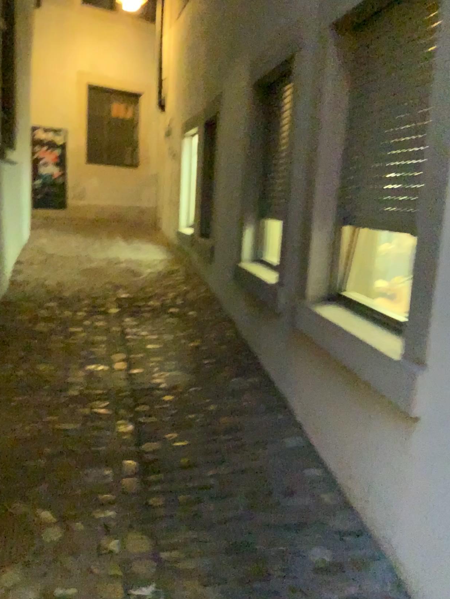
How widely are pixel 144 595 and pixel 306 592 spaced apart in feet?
1.53

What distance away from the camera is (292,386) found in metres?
2.70

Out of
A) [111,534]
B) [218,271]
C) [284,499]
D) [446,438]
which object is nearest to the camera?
[446,438]

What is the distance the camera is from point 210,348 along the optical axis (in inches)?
148

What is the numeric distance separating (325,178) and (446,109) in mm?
1081

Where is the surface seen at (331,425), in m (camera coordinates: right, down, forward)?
(0.41, 0.48, 2.24)

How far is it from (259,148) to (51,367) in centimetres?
181

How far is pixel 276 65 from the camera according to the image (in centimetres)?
325

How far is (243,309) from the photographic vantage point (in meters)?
3.76

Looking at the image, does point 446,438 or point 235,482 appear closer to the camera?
point 446,438

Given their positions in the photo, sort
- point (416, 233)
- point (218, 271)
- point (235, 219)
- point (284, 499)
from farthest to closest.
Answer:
point (218, 271), point (235, 219), point (284, 499), point (416, 233)

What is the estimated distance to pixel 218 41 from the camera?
4.79 meters

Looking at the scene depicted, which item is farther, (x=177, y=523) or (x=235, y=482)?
(x=235, y=482)

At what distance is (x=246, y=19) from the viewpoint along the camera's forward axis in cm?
393

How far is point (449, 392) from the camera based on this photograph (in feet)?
4.84

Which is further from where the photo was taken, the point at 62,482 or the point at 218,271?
the point at 218,271

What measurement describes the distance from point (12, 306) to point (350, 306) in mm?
2792

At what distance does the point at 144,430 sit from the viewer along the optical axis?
2.65 m

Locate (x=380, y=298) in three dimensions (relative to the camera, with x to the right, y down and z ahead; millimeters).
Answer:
(557, -2, 2099)

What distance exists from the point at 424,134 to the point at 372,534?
125 centimetres

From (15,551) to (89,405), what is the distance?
1.10 m

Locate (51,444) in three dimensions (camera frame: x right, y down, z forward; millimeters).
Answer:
(-729, 608, 2440)

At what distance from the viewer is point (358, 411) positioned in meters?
2.01
